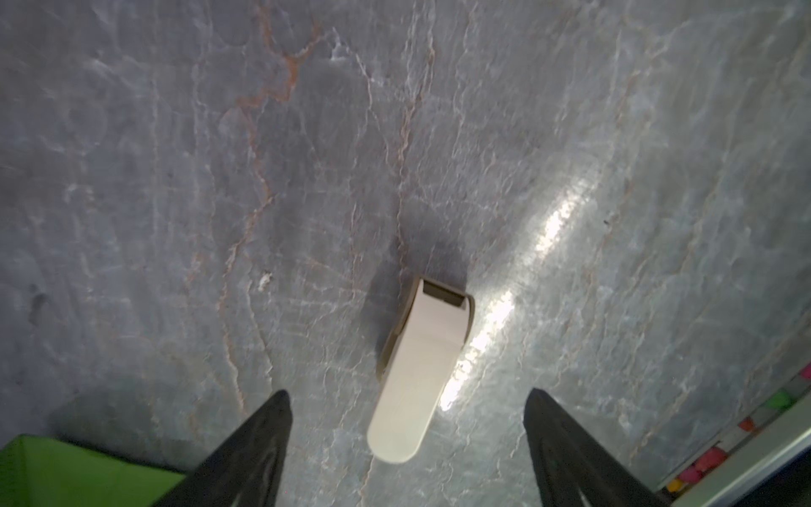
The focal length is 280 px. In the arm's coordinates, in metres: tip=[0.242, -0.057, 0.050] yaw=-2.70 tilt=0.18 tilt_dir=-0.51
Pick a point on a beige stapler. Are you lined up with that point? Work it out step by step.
Beige stapler: pixel (421, 364)
Going straight down, the gripper lands at: (412, 380)
Offset right in the image ≈ 0.003 m
Offset up in the image ≈ 0.006 m
Image right, in the arm's axes = (cos(yaw), sin(yaw)) = (cos(-2.70), sin(-2.70)) = (-0.904, -0.427)
Image up, in the arm's axes = (-sin(yaw), cos(yaw)) = (0.427, -0.904)
Move = offset right * image right + offset up * image up = 0.003 * (-0.904, -0.427) + 0.006 * (0.427, -0.904) = (0.000, -0.007) m
New position = tip + move = (0.242, -0.057) + (0.000, -0.007) = (0.242, -0.064) m
Length of the move = sqrt(0.000^2 + (-0.007)^2) = 0.007 m
Lined up (within 0.02 m)? 0.007 < 0.02, so yes
